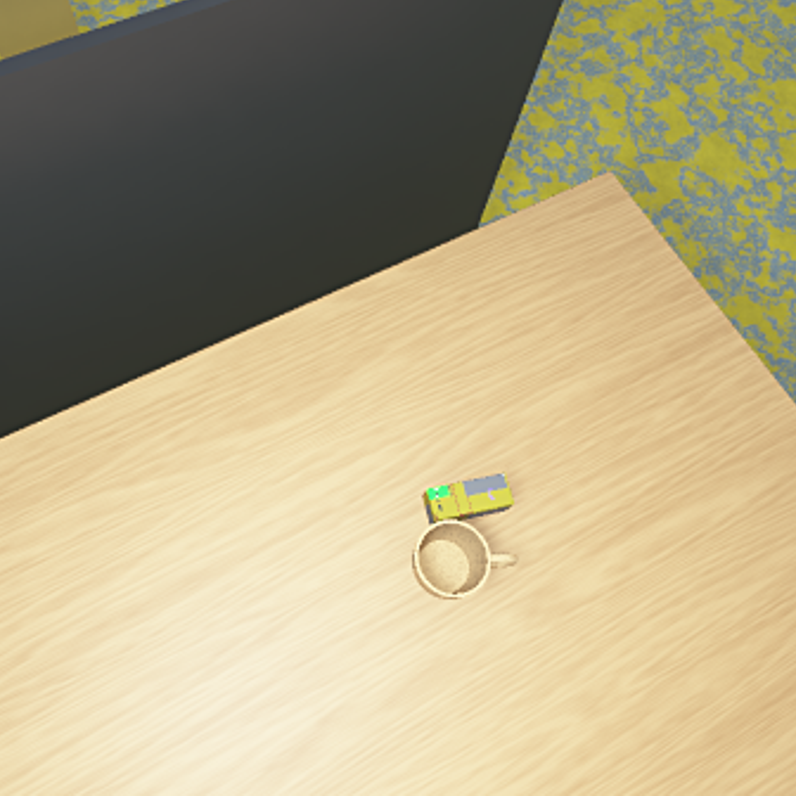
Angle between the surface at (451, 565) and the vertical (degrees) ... 89°
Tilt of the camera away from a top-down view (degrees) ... 22°
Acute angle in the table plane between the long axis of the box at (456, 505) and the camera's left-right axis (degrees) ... 14°
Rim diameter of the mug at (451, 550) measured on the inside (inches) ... 3 in
